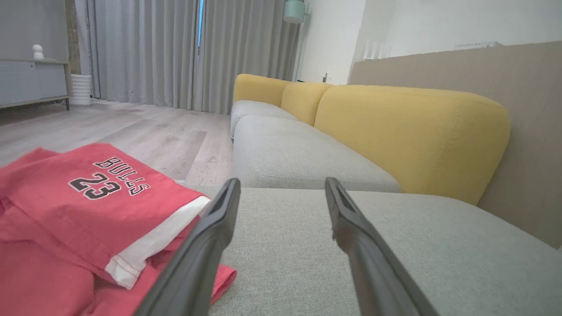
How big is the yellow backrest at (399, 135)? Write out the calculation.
Actual size ≈ 108.7 cm
Edges: (315, 121), (502, 154)
Apparent size = sqrt((502 - 315)^2 + (154 - 121)^2) = 190 px
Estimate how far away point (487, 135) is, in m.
0.683
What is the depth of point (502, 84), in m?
0.784
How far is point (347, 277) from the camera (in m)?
0.248
